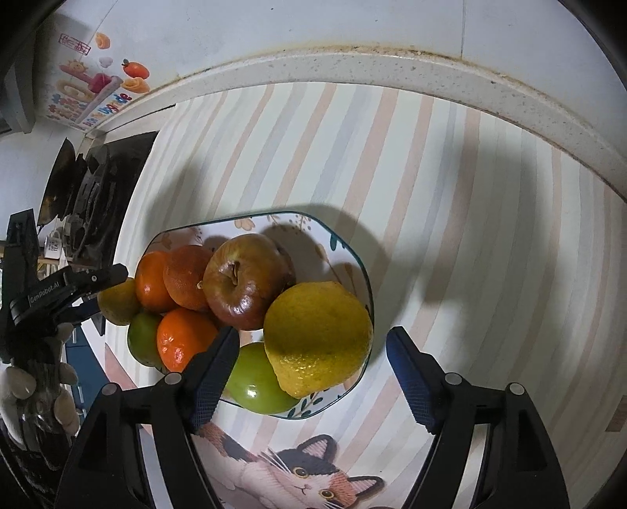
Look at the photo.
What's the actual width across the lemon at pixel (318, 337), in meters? Roughly 0.056m
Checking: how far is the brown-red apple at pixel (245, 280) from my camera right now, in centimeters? Roughly 13.6cm
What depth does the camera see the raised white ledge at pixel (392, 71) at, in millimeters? Roughly 154mm
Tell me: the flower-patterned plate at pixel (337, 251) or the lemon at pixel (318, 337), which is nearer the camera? The lemon
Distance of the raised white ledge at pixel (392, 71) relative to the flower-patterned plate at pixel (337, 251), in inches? Roughly 6.8in
